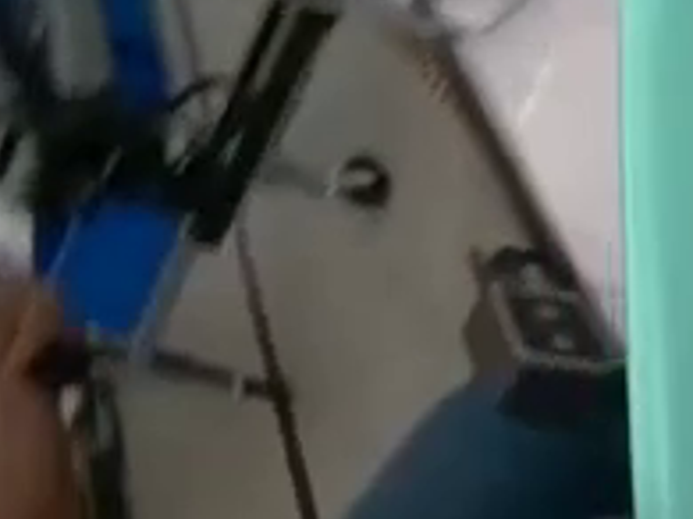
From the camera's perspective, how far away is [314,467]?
8.581ft

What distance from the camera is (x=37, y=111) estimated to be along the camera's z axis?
81.9cm

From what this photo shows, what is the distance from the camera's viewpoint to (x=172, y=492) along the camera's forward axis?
11.178ft

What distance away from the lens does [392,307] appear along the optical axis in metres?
2.384

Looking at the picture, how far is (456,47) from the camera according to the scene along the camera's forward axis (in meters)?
0.613

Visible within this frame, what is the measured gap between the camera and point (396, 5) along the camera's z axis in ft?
2.244

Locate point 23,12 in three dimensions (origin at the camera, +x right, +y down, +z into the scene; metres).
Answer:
(-0.209, -0.163, 0.855)

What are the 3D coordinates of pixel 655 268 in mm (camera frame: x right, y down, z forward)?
(24, 1, 87)

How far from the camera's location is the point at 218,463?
3.115 meters

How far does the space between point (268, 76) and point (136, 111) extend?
0.312 feet

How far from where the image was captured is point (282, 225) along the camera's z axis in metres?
3.077

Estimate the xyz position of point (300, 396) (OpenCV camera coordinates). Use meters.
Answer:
(-0.095, 0.323, 2.755)

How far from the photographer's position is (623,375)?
15.63 inches

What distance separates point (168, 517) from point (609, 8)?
3.098 metres
